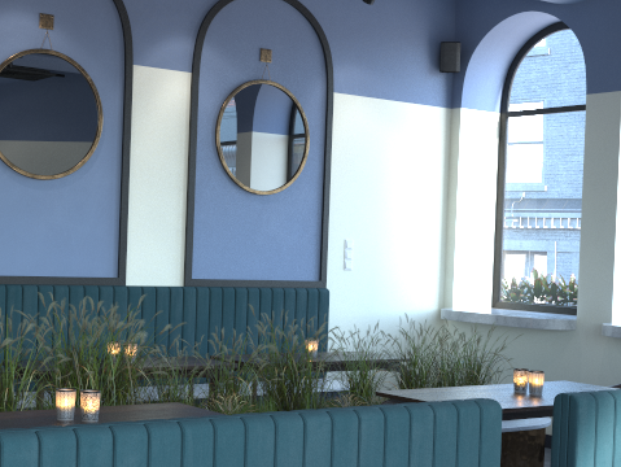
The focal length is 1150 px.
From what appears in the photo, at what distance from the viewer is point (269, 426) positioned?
3428mm

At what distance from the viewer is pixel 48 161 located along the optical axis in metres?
7.55

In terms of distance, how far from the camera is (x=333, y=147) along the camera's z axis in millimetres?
9051

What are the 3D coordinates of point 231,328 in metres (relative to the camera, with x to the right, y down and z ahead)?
(-0.58, 0.70, 8.38)

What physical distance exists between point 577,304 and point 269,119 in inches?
106

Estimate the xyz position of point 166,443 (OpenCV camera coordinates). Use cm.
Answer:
(-41, 59, 321)

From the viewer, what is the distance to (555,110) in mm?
9570

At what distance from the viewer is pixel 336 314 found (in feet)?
29.8

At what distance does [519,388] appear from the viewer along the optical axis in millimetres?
5965

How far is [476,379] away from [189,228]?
2.36m

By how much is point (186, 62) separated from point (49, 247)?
1.68 m

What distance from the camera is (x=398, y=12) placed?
9.45 metres

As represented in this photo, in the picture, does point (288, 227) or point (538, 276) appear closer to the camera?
point (288, 227)

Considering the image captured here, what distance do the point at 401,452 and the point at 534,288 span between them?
20.1 feet

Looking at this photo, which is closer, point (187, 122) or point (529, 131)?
point (187, 122)

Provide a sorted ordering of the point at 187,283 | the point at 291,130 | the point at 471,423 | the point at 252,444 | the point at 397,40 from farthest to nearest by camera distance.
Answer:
the point at 397,40
the point at 291,130
the point at 187,283
the point at 471,423
the point at 252,444

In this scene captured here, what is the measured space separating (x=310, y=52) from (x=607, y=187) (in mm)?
2438

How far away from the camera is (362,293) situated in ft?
30.4

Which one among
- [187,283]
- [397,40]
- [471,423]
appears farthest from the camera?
[397,40]

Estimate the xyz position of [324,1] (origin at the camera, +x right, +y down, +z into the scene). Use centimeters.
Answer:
(11, -179, 898)

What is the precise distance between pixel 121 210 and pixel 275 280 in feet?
4.65

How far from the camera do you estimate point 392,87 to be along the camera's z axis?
30.9ft

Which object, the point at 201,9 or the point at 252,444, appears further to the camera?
the point at 201,9
